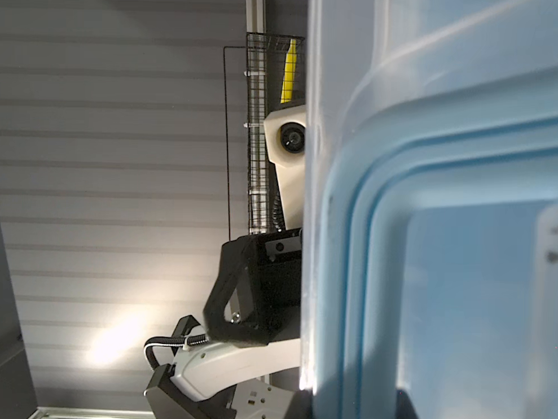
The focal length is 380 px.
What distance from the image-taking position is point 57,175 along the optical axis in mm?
886

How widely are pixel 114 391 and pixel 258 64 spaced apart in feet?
2.541

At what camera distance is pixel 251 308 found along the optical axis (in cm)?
24.6

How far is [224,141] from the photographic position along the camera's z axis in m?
0.785

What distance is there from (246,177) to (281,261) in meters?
0.538

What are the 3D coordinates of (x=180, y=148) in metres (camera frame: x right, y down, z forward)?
(-0.187, -0.117, 0.811)

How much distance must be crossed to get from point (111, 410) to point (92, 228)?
0.417 metres

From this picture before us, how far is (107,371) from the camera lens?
979mm

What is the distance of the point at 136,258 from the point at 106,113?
0.286m

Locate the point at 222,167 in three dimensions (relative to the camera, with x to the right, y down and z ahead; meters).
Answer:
(-0.106, -0.080, 0.800)

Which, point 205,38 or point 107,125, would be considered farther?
point 107,125

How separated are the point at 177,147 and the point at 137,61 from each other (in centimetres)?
16.5

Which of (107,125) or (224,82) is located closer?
(224,82)

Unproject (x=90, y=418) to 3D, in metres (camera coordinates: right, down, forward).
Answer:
(-0.425, 0.457, 1.016)

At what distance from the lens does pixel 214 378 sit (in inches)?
17.52

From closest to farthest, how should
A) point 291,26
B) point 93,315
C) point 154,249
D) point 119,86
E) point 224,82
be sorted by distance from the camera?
point 291,26 < point 224,82 < point 119,86 < point 154,249 < point 93,315

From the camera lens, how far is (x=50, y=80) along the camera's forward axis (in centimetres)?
84.0

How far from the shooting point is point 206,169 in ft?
2.653

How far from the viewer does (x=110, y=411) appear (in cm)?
100.5

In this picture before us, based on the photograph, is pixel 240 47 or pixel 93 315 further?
pixel 93 315

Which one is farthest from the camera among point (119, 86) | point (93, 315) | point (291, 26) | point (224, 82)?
point (93, 315)

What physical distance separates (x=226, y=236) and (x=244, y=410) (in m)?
0.389

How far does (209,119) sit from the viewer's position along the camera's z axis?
2.567 feet
